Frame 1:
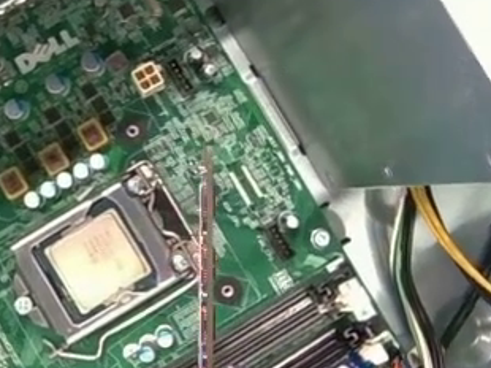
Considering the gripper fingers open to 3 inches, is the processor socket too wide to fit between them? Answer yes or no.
no
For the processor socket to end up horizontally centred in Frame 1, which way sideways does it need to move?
right
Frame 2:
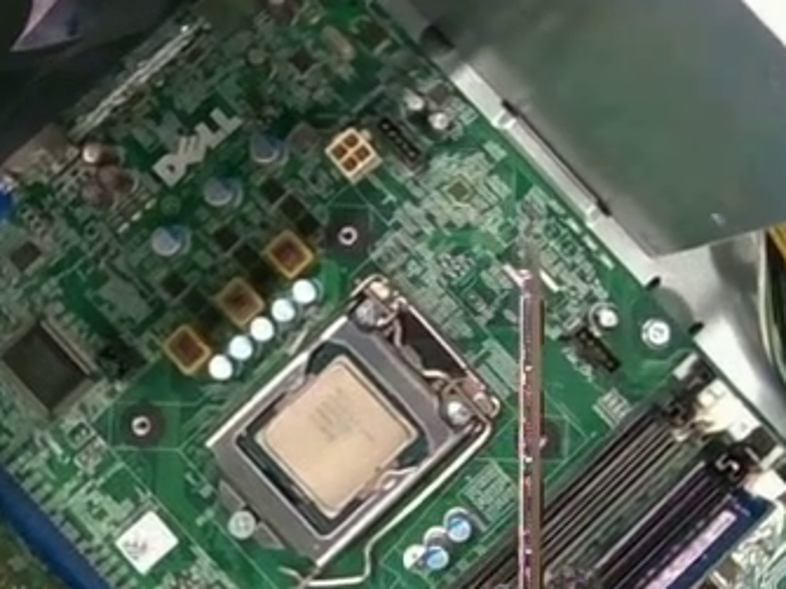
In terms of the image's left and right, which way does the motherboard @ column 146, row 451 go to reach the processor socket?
right
